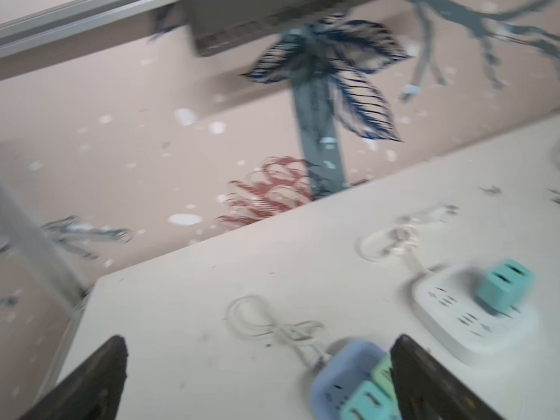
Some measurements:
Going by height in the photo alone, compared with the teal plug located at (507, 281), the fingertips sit lower.
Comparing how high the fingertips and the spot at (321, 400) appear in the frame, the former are higher.
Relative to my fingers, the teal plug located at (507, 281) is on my right.
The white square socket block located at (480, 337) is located 33.7 cm from the end effector's fingertips.
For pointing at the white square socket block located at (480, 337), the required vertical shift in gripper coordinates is down.
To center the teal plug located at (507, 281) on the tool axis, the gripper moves 26.8 cm to the right and 12.1 cm down.
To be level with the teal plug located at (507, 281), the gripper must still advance 15.3 cm.
